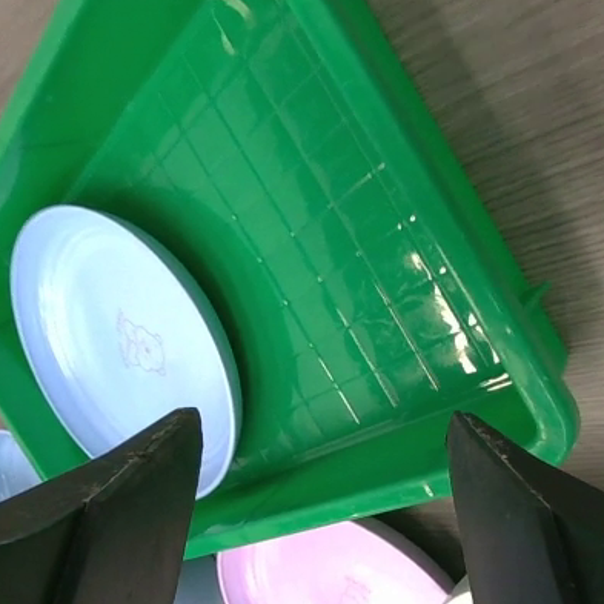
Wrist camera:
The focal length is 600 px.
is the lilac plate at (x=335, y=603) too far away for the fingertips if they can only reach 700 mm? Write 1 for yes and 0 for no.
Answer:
0
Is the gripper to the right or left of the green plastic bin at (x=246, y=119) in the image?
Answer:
right
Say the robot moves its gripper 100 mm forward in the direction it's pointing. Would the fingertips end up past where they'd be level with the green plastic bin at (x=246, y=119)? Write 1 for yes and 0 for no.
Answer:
0
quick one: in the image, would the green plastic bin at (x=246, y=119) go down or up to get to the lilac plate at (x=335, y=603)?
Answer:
down
